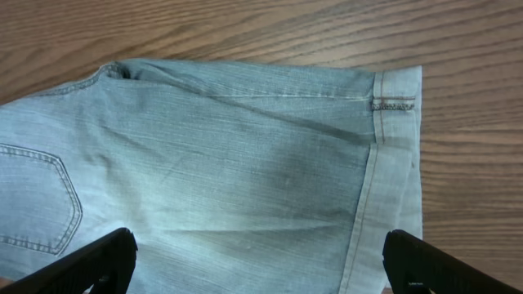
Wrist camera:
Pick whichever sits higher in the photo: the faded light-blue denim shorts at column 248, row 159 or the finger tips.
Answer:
the faded light-blue denim shorts at column 248, row 159
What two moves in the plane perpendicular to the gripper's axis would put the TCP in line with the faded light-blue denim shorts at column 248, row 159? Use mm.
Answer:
left: 12, down: 51
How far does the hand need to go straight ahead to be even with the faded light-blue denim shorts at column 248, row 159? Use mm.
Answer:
163
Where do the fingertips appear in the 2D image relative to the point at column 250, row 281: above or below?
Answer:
above
